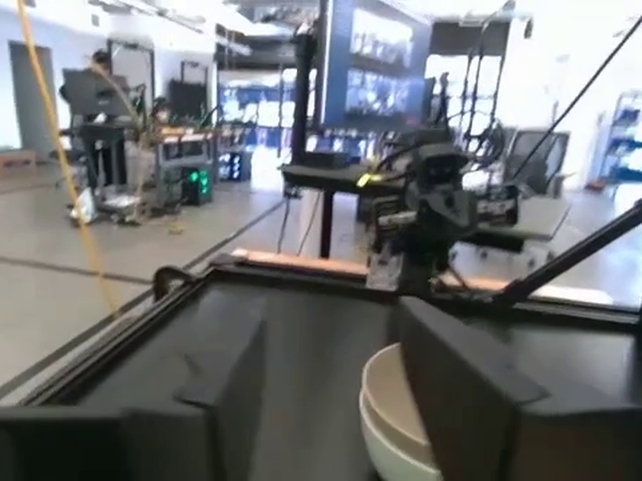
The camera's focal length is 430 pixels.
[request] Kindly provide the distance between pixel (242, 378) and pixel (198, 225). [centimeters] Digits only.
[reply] 484.7
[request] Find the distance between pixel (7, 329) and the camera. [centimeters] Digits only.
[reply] 237.0
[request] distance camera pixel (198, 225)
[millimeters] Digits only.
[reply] 4727
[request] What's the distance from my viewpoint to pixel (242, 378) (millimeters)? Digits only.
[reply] 75
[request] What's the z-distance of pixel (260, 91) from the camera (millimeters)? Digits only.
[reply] 5903
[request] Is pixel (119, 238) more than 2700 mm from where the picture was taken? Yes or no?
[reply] Yes
